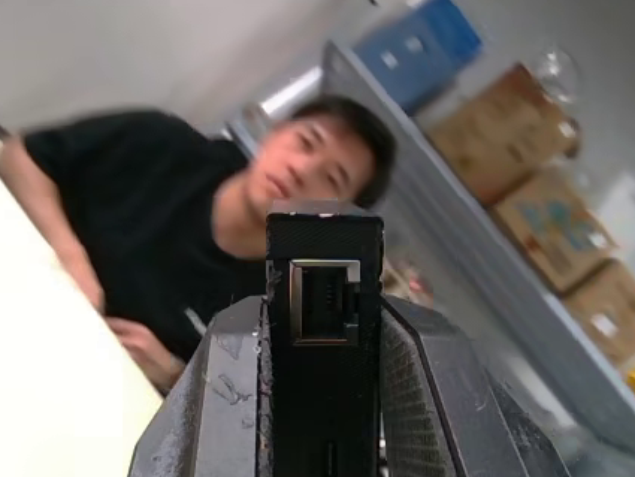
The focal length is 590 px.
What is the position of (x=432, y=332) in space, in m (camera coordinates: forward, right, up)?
(0.082, 0.016, -0.013)

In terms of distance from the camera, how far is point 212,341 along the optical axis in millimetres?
79

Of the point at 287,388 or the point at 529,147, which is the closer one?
the point at 287,388

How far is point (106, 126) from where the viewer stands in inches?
35.14

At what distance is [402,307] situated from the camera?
98 mm

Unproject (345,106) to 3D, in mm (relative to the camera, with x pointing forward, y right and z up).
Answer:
(895, 41, 195)

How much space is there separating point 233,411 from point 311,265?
38 millimetres

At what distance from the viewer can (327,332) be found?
0.098 metres

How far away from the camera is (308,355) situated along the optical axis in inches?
3.84

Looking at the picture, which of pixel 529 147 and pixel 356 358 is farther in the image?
pixel 529 147

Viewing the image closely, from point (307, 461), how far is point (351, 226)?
0.041m

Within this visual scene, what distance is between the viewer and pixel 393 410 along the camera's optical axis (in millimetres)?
88

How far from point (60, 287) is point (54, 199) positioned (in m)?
0.296

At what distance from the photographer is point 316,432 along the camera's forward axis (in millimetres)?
99

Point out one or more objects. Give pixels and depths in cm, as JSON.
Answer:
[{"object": "black shirt", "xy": [180, 216], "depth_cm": 90.3}]

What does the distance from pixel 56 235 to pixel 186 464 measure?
0.879 metres

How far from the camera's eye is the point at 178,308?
89.0 cm
